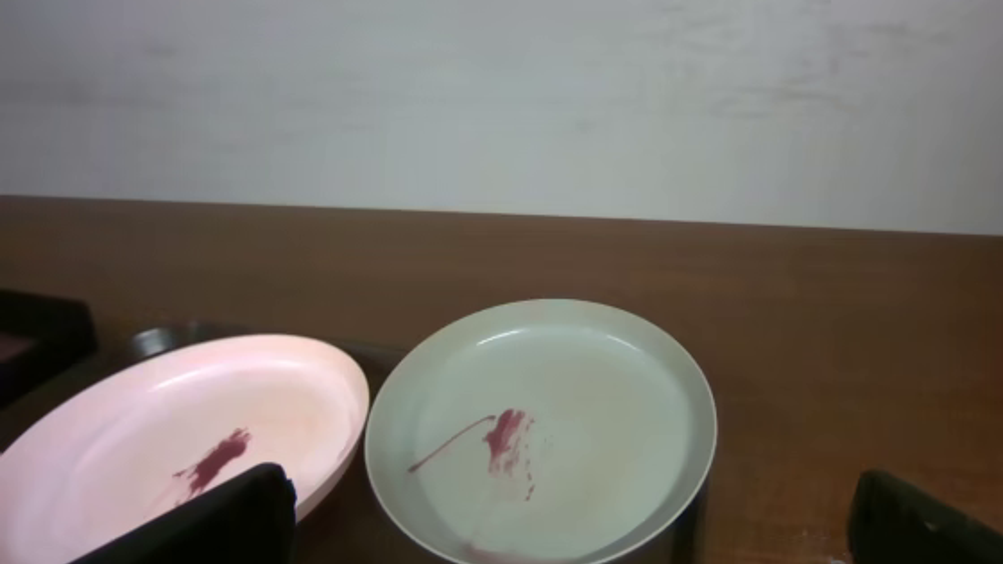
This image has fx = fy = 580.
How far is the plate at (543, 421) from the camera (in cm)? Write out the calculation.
True span: about 18.2 cm
Edge pixels: (366, 438), (715, 438)
Apparent span = 715 - 366 = 349 px
Distance = focal length * true span / apparent span = 580 * 18.2 / 349 = 30.2 cm
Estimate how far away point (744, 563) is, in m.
0.267
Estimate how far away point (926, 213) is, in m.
0.583
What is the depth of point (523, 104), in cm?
58.2
